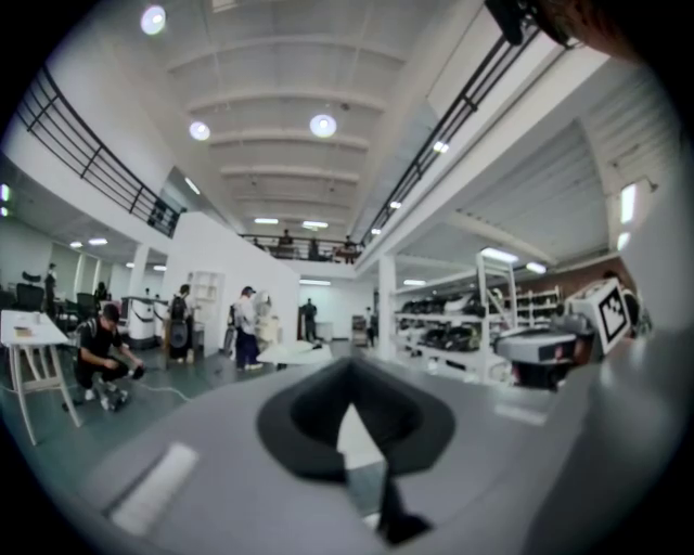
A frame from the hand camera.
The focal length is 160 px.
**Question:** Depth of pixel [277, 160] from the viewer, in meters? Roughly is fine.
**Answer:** ~4.9 metres

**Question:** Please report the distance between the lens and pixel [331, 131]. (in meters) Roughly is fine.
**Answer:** ~2.8 metres

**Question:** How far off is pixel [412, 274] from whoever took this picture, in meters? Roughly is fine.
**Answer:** ~5.4 metres

